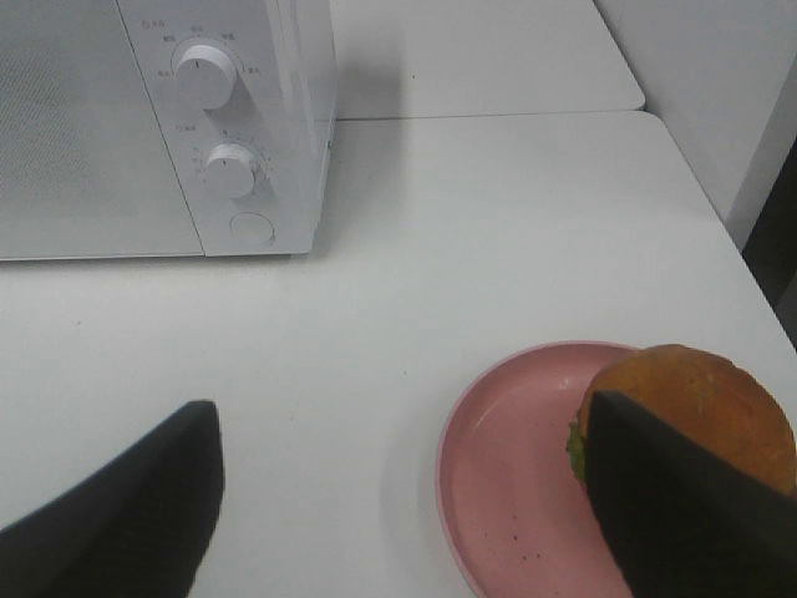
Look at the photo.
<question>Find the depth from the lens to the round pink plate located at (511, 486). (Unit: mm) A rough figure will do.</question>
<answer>Roughly 381 mm.</answer>
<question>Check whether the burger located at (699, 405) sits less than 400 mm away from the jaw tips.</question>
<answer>yep</answer>
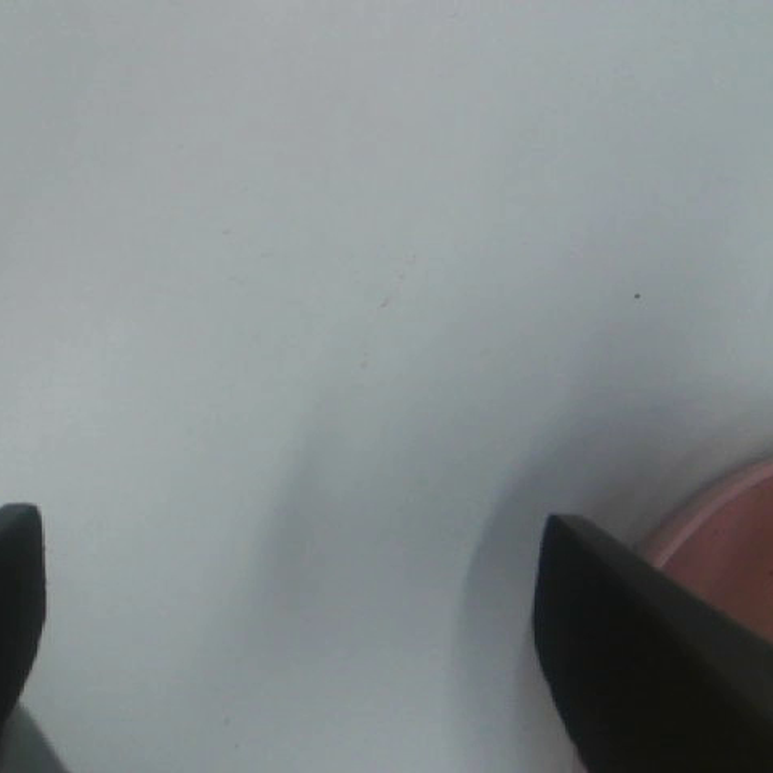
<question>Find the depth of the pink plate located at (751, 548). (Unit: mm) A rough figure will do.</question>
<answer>Roughly 249 mm.</answer>
